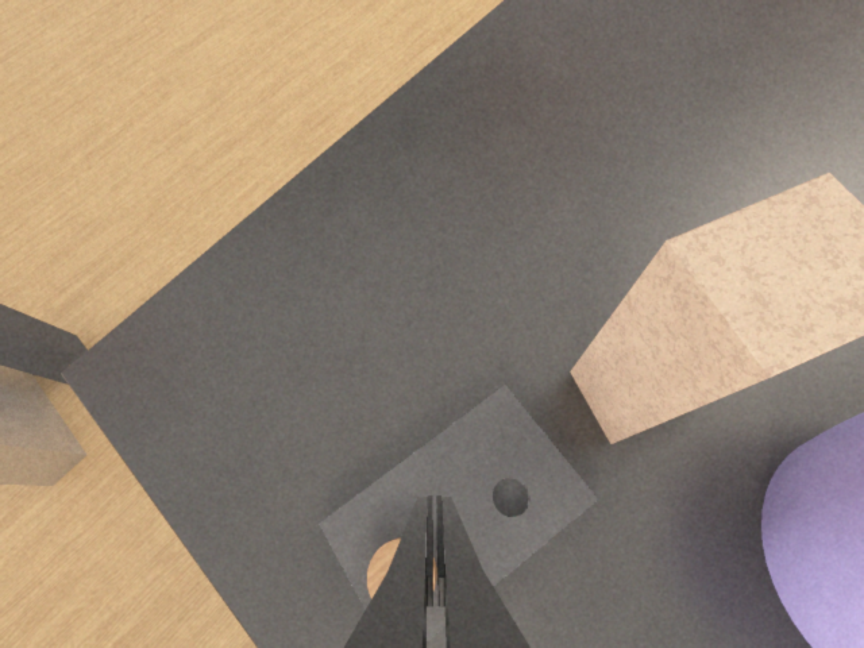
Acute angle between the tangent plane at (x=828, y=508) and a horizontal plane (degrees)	85
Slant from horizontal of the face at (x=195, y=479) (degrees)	0
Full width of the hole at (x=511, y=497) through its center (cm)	2.6
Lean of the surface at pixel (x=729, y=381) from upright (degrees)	0
